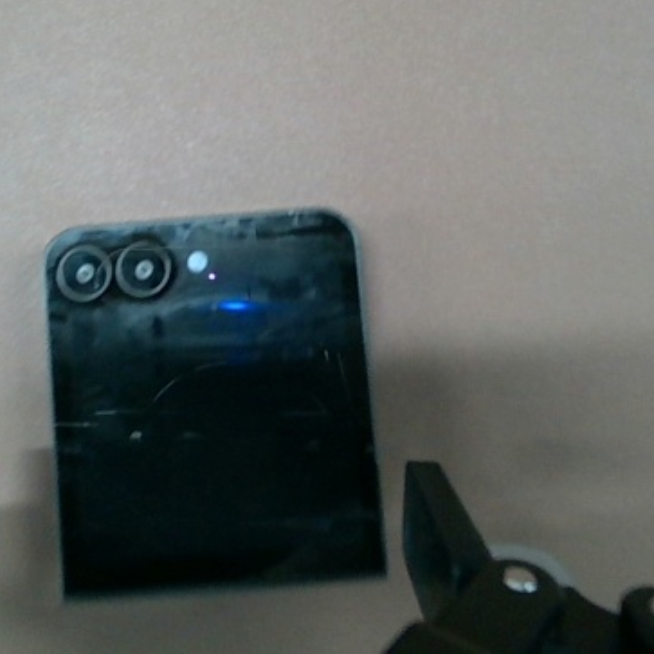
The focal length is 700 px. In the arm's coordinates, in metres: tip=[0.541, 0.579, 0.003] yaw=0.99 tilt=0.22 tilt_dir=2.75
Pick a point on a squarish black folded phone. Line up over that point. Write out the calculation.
Squarish black folded phone: at (213, 420)
Spot straight below the gripper: (205, 478)
Gap right in the picture: about 0.003 m
Gap up in the picture: about 0.014 m
Picture right, in the arm's axes = (cos(yaw), sin(yaw)) = (cos(0.99), sin(0.99)) = (0.549, 0.836)
Picture up, in the arm's axes = (-sin(yaw), cos(yaw)) = (-0.836, 0.549)
Move = gap right * picture right + gap up * picture up = 0.003 * (0.549, 0.836) + 0.014 * (-0.836, 0.549) = (-0.010, 0.010) m
Goal = tip + move = (0.541, 0.579) + (-0.010, 0.010) = (0.531, 0.589) m
Distance to move = sqrt((-0.010)^2 + 0.010^2) = 0.014 m
Lined up before the move (within 0.02 m)? 0.014 < 0.02, so yes
